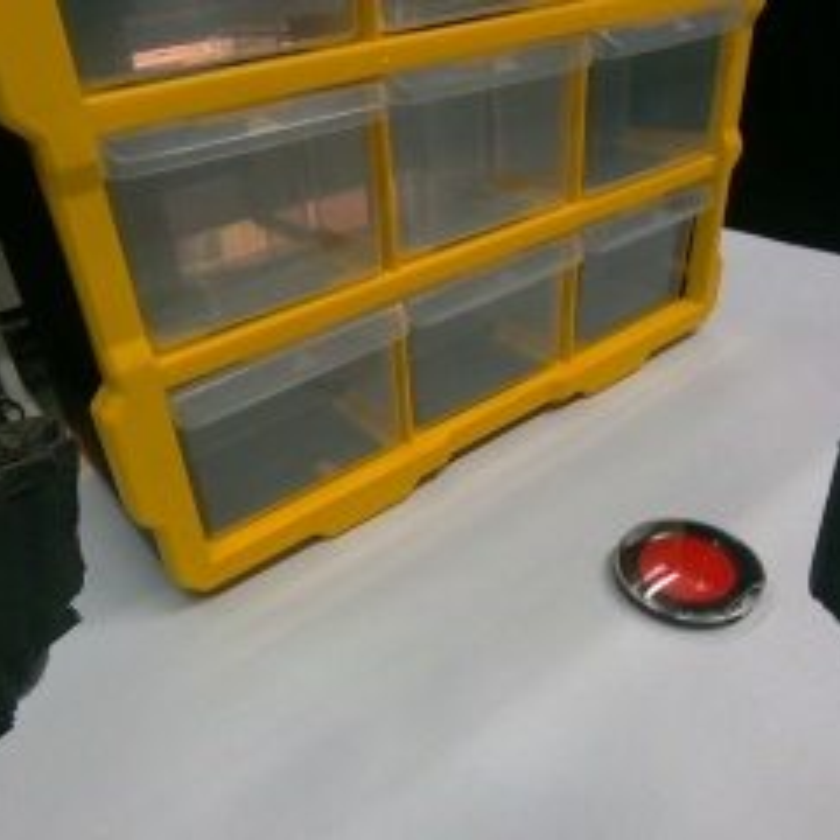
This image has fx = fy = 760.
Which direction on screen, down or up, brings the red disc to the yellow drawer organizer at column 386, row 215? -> up
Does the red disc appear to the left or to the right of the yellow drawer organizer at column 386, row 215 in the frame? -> right
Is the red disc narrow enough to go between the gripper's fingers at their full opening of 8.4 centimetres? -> Yes.
